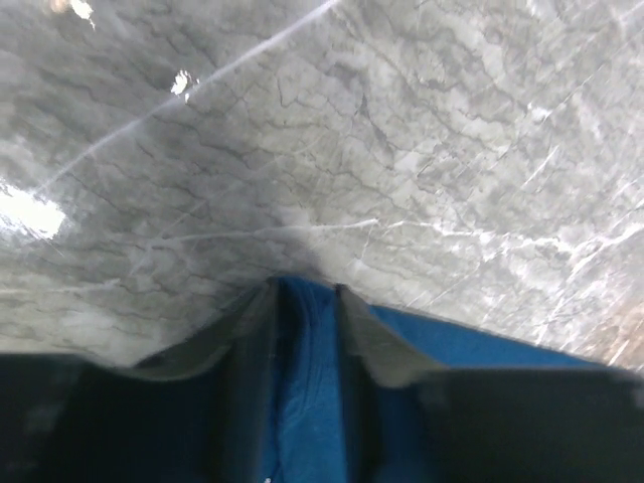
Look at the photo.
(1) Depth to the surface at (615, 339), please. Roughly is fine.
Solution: 33cm
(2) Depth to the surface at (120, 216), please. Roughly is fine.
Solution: 13cm
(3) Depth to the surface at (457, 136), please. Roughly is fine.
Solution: 18cm
